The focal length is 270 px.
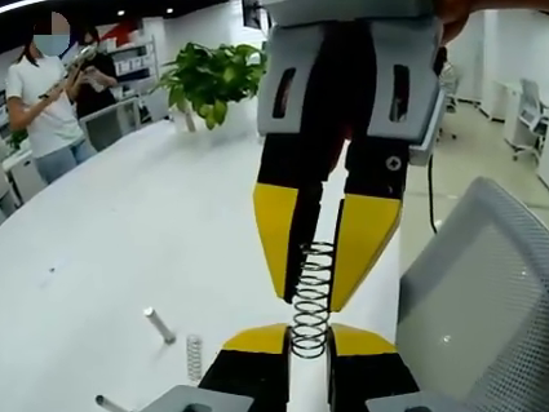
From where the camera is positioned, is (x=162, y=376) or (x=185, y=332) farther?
(x=185, y=332)

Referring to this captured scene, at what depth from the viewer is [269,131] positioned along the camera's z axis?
0.115 meters

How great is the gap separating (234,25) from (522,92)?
5.670 metres

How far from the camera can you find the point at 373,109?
0.095 m

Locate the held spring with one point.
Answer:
(313, 293)

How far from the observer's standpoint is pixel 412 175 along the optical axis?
228.3cm

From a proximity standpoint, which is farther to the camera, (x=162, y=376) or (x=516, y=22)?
(x=516, y=22)

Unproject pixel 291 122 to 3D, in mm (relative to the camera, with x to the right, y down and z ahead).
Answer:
(6, -35, 110)

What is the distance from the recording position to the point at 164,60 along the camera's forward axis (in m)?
5.831

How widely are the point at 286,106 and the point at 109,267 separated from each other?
0.434m

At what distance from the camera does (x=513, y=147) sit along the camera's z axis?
8.105 feet

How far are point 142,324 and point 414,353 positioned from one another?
323mm

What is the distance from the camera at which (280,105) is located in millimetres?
115

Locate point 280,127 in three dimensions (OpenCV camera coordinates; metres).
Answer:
(0.002, -0.033, 0.112)

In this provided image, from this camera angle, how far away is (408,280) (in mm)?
302

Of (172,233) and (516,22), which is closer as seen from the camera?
(172,233)

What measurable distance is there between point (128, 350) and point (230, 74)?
0.704 meters

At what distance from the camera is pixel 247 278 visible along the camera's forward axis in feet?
1.165
